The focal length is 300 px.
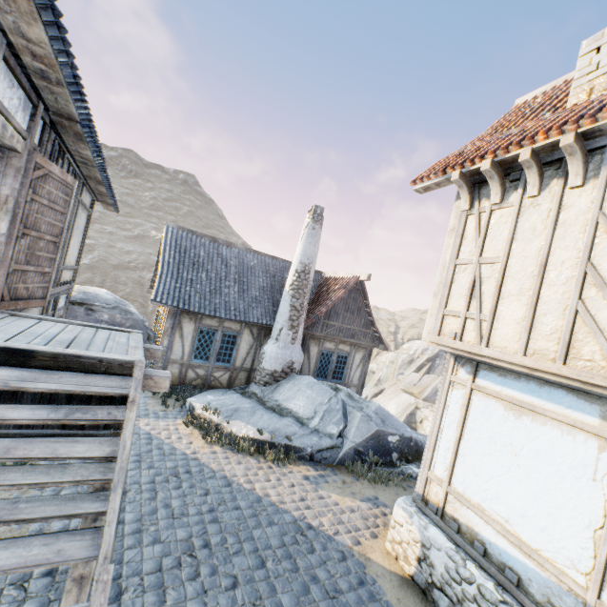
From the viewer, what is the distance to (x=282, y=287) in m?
13.9

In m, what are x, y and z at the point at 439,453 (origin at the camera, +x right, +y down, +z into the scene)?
(2.45, 2.70, 5.49)

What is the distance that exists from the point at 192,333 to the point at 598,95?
11581 millimetres

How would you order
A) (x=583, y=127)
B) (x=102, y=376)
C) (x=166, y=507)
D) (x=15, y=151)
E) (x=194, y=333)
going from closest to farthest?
(x=102, y=376), (x=583, y=127), (x=15, y=151), (x=166, y=507), (x=194, y=333)

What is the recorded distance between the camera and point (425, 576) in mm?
4996

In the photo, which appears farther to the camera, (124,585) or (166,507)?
(166,507)

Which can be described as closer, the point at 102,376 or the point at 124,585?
the point at 102,376

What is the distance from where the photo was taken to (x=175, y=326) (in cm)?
1089

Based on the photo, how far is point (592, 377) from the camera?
337 cm

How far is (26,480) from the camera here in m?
2.26

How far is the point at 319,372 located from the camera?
13348 millimetres

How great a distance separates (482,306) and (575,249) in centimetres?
133

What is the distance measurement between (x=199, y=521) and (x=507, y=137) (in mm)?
8310

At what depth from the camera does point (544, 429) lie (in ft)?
13.7

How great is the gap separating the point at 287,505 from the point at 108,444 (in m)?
4.87

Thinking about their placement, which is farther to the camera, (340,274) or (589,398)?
(340,274)

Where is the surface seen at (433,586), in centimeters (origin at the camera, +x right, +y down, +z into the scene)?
(206, 450, 485)

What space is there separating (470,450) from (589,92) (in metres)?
5.85

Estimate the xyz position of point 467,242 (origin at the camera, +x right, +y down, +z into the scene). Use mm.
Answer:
(2820, -1049, 5262)

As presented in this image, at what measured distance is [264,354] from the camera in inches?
460

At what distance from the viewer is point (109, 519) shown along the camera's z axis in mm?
2298

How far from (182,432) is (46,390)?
625 centimetres

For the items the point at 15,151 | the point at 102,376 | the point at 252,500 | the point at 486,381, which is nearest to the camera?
the point at 102,376
